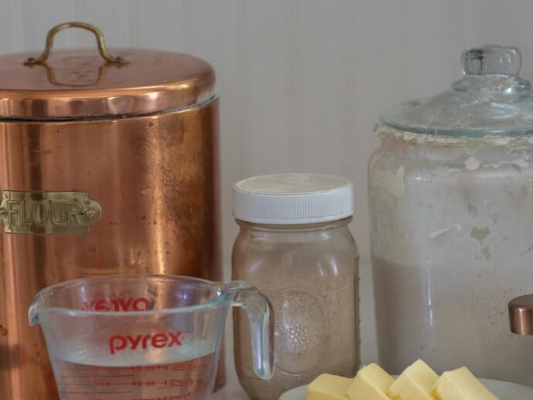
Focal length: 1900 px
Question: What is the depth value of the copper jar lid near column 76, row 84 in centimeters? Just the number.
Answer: 112

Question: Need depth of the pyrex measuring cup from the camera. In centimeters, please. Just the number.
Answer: 106

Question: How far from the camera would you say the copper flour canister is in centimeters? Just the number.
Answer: 111

